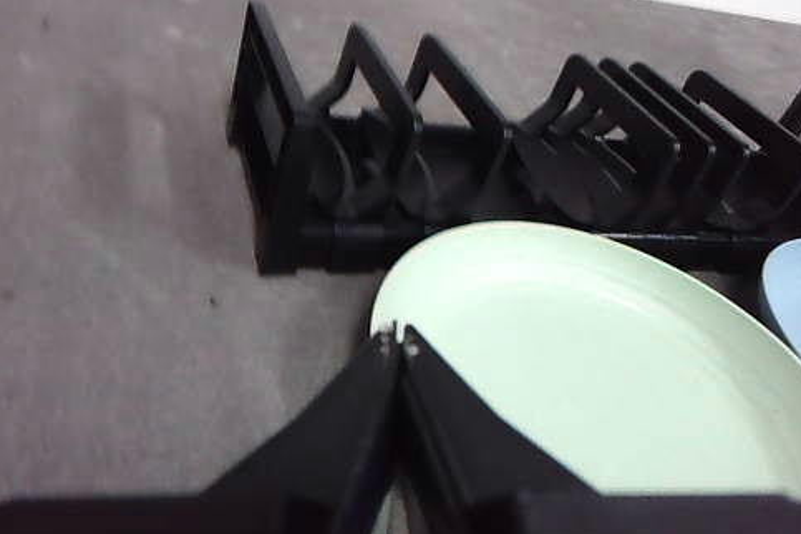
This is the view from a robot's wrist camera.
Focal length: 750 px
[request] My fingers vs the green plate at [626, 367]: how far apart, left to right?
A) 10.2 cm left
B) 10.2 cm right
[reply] B) 10.2 cm right
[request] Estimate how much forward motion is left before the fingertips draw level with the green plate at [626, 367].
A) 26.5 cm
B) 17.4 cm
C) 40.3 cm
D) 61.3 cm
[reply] B) 17.4 cm
